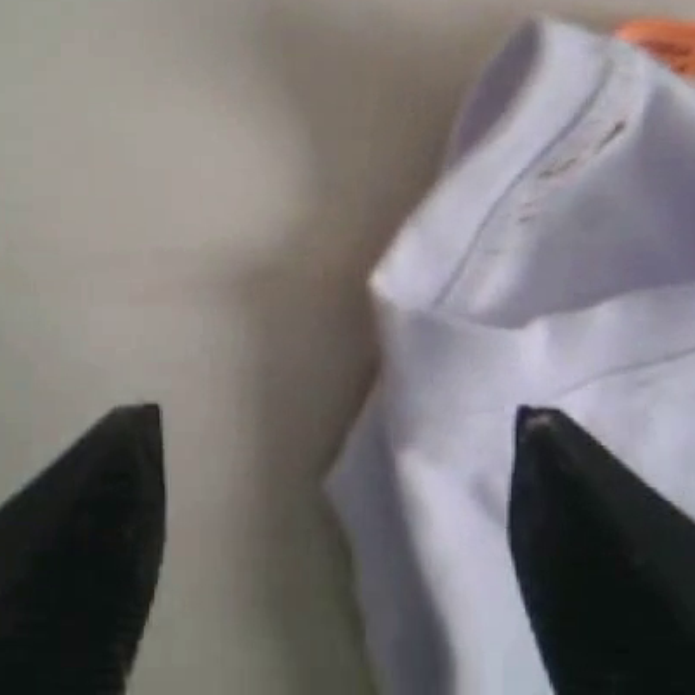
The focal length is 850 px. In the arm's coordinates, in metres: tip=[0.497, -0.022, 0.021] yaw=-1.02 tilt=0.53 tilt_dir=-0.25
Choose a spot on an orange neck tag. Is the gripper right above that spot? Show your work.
Orange neck tag: at (683, 42)
Spot straight below the gripper: (250, 409)
Offset right in the picture ≈ 0.105 m
Offset up in the picture ≈ 0.079 m
Picture right, in the arm's axes = (cos(yaw), sin(yaw)) = (cos(-1.02), sin(-1.02)) = (0.523, -0.852)
Picture up, in the arm's axes = (-sin(yaw), cos(yaw)) = (0.852, 0.523)
Move = offset right × picture right + offset up × picture up = 0.105 × (0.523, -0.852) + 0.079 × (0.852, 0.523) = (0.122, -0.048) m
New position = tip + move = (0.497, -0.022) + (0.122, -0.048) = (0.619, -0.070) m
Length of the move = √(0.122² + (-0.048)²) = 0.131 m
Lined up (within 0.02 m)? 0.131 ≥ 0.02, so no
